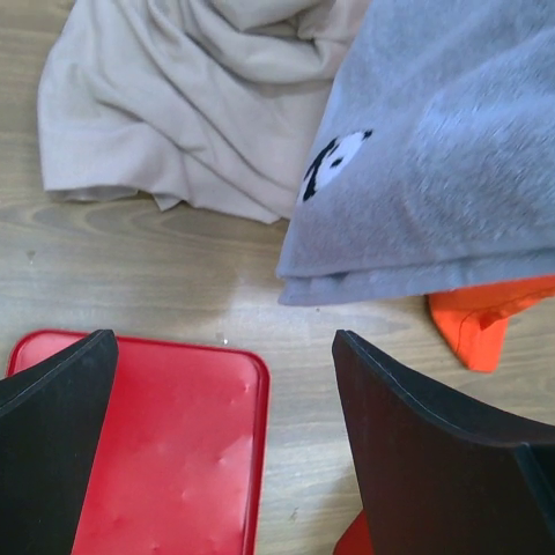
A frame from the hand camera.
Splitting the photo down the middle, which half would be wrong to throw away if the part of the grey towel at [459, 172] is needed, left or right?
right
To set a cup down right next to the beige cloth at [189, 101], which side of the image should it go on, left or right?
left
